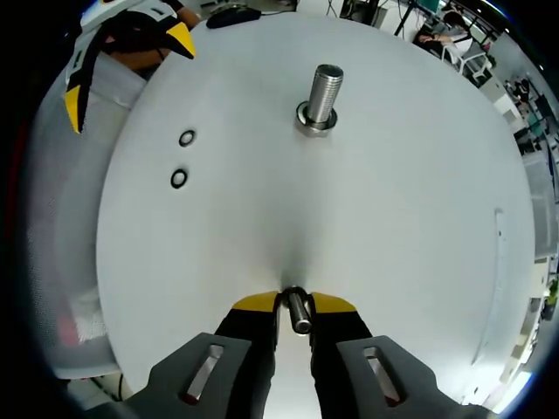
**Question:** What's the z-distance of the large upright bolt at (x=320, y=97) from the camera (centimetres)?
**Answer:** ~11.2 cm

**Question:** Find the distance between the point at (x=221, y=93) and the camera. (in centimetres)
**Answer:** ~16.2 cm

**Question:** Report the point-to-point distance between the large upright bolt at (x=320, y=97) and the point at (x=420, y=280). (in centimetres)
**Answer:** ~17.9 cm

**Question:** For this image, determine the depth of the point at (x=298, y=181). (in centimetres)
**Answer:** ~14.5 cm

